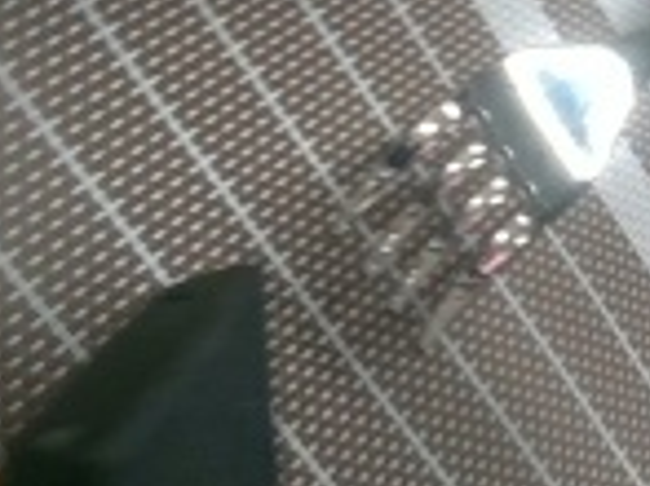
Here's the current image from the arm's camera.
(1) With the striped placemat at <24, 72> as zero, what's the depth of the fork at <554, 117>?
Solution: roughly 28 mm
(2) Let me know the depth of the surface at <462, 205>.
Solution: roughly 134 mm
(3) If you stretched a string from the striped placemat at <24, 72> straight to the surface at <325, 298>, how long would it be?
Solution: roughly 42 mm
